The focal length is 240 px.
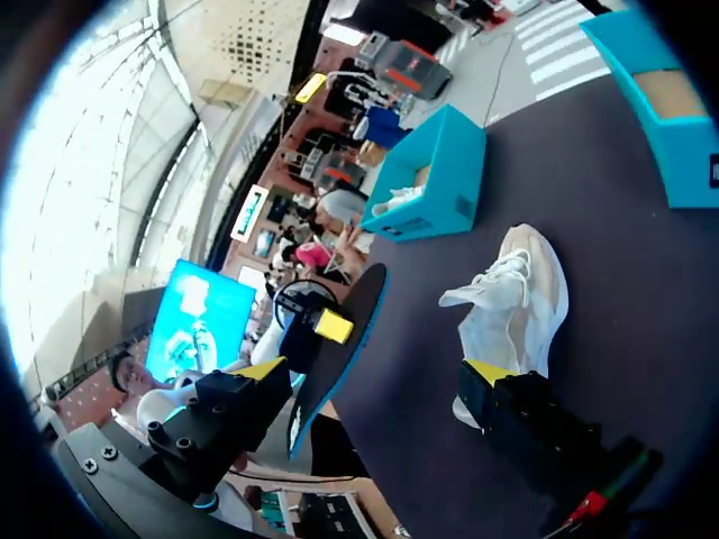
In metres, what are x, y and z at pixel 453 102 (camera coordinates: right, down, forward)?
(1.057, -2.348, 2.446)

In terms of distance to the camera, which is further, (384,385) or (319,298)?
(384,385)

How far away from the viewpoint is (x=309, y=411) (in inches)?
7.75

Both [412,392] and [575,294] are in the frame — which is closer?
[575,294]

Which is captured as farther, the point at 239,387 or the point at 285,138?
the point at 285,138

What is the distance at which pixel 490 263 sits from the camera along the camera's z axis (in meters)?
0.401

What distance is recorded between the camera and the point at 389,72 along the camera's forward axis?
268.7 cm

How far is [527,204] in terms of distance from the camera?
0.348m

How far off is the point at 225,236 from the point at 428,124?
7.148 metres

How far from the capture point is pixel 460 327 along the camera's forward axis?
266mm

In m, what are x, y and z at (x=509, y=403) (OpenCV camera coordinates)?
(0.045, 0.043, 0.062)

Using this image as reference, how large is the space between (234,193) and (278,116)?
271.2 cm

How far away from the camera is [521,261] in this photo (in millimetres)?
253

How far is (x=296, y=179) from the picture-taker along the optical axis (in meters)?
6.426

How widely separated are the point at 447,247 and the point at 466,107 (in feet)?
8.691

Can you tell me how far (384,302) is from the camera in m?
0.729

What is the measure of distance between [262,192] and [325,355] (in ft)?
23.709

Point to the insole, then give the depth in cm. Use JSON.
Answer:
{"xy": [357, 318], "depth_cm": 21.4}
